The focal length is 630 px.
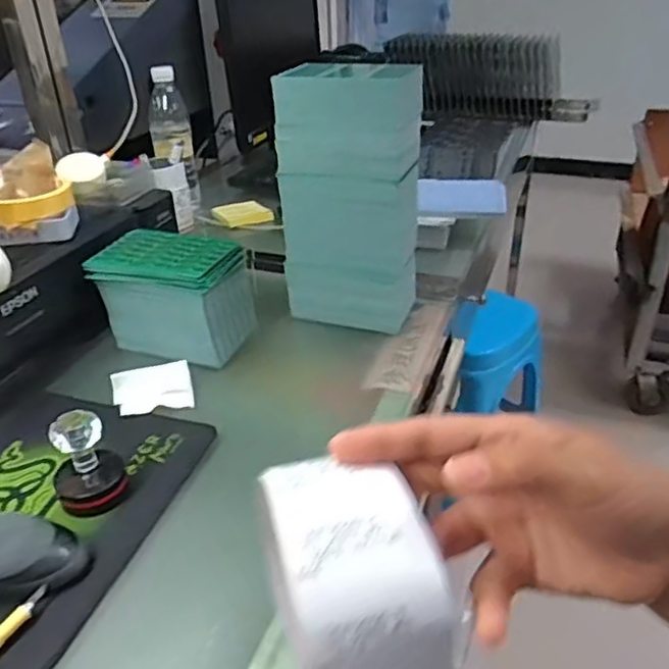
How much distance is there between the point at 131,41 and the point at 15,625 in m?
1.548

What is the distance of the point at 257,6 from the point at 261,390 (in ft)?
3.462

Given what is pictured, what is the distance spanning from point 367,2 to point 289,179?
1526mm

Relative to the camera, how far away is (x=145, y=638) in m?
0.461

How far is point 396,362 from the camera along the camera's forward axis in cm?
66.0

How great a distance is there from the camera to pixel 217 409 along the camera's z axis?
2.511ft

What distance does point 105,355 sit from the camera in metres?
0.683

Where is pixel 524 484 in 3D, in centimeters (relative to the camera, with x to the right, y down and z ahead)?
(7.2, 5.7, 23.8)

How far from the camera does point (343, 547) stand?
9.45 inches

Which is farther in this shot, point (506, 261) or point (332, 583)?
point (506, 261)

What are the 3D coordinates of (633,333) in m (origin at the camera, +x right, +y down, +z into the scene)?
(0.739, -0.001, 1.545)

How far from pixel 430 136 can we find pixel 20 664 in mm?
1147

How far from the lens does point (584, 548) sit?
26.8 cm

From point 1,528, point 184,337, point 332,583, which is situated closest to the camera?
point 332,583

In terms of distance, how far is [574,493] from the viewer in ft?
0.807

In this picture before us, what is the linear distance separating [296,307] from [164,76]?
49.8 centimetres

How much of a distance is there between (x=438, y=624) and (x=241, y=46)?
1529 mm

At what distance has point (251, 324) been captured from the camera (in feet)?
2.336

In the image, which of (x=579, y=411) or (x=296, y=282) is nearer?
(x=296, y=282)

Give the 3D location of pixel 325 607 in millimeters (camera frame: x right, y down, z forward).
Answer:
(-3, 100, 230)

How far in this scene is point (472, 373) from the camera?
1241 millimetres

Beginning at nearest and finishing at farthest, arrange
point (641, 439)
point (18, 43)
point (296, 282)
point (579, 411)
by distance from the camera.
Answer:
point (296, 282), point (18, 43), point (641, 439), point (579, 411)

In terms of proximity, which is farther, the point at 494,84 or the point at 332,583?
the point at 494,84
